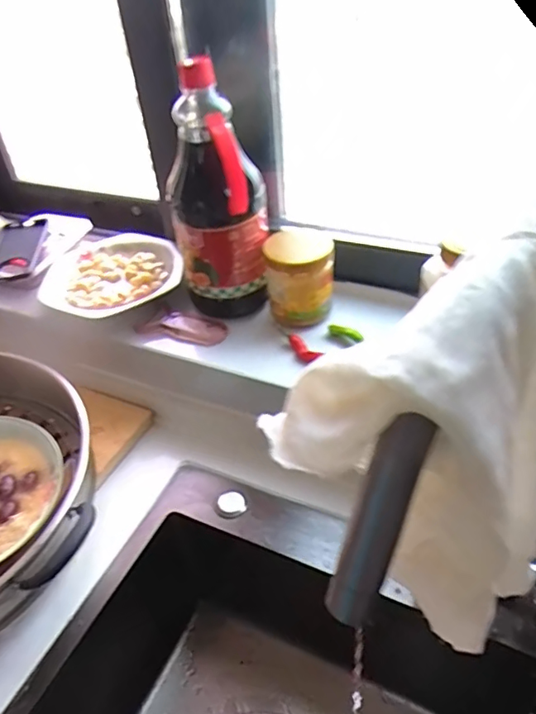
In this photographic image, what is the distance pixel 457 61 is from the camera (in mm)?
803

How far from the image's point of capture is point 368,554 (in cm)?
23.1

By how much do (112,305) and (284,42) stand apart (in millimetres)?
382

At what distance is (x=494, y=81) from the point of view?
2.702 ft

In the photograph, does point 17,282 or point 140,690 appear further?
point 17,282

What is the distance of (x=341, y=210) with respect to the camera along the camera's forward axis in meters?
0.825

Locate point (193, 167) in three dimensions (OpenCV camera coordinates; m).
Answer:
(-0.078, -0.199, 0.559)

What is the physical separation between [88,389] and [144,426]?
0.106m

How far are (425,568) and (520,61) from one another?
847 millimetres

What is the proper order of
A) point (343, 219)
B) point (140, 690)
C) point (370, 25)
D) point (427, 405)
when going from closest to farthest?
point (427, 405), point (140, 690), point (370, 25), point (343, 219)

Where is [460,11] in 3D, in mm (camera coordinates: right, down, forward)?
(275, -493, 762)

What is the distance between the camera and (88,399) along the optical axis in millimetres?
721

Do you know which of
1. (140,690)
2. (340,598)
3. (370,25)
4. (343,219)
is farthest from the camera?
(343,219)

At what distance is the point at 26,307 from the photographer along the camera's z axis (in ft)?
2.583

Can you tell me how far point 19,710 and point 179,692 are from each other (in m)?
0.224

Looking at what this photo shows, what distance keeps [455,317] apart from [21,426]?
550 millimetres

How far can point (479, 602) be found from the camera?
10.68 inches

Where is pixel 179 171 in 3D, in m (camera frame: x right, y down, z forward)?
(-0.098, -0.207, 0.594)

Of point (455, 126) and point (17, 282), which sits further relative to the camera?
point (455, 126)

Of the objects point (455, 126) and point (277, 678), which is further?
point (455, 126)

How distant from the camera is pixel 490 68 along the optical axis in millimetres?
819

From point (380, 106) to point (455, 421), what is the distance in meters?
0.702

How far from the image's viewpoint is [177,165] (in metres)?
0.602
